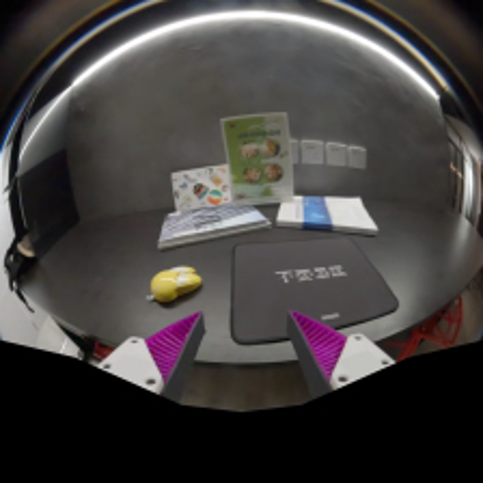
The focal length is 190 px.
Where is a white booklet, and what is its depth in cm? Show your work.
Position in the image: (212, 223)
Edges: (159, 233), (259, 212)
Span in pixels = √((259 − 159)² + (233 − 212)²) = 102 px
Actual span ≈ 30.7 cm
Depth = focal length × actual span ÷ span in pixels = 190 × 30.7 ÷ 102 = 57.2 cm
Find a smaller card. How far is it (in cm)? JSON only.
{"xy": [203, 186], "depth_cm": 66.3}
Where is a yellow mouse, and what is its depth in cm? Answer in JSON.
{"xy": [173, 283], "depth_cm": 29.6}
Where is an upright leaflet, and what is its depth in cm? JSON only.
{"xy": [255, 154], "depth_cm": 56.9}
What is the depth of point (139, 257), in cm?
42.9
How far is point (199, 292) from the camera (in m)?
0.32
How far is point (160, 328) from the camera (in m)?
0.25
